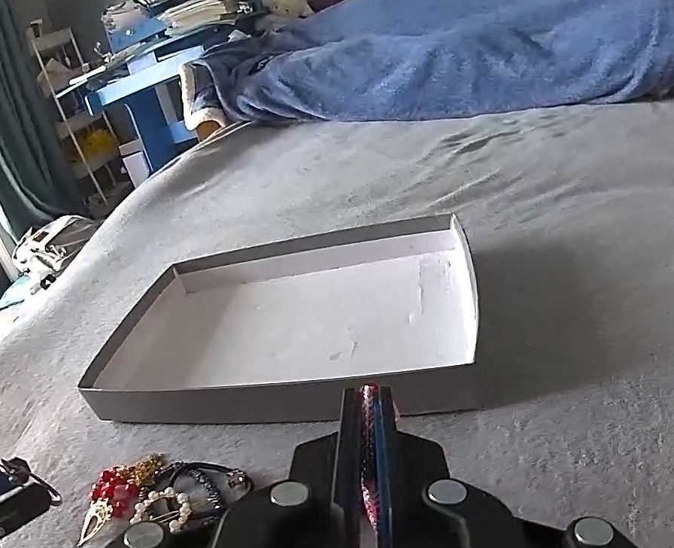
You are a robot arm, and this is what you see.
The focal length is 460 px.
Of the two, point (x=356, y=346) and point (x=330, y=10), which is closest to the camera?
Point (x=356, y=346).
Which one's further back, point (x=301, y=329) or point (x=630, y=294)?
Point (x=301, y=329).
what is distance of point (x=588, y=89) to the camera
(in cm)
About 77.3 cm.
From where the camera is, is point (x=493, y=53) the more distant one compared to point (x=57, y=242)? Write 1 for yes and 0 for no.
0
